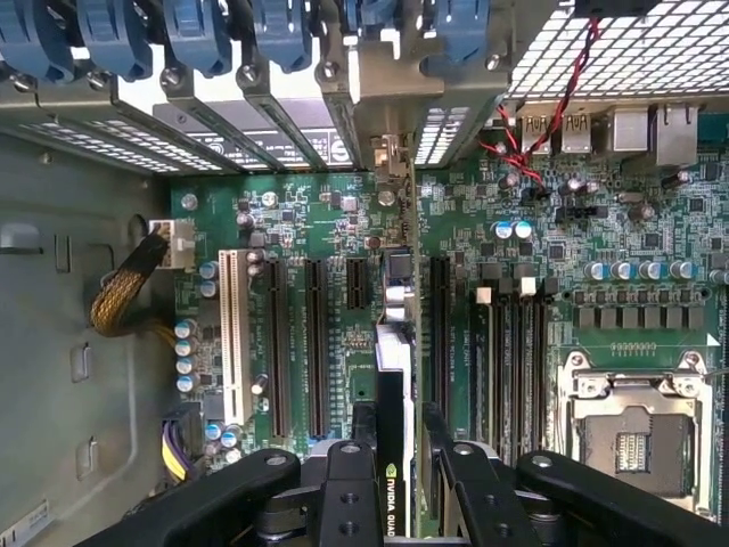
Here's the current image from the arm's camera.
camera range to the spot at pixel <410, 107> ... 126 mm
the spot at pixel <535, 406> distance from lens ... 222 mm
closer one (the spot at pixel <468, 76>, the spot at pixel <201, 194>) ... The spot at pixel <468, 76>
lens-to-spot at pixel <285, 243> distance ... 225 mm
est. distance the spot at pixel <468, 76> to the spot at pixel <285, 243> ... 136 mm
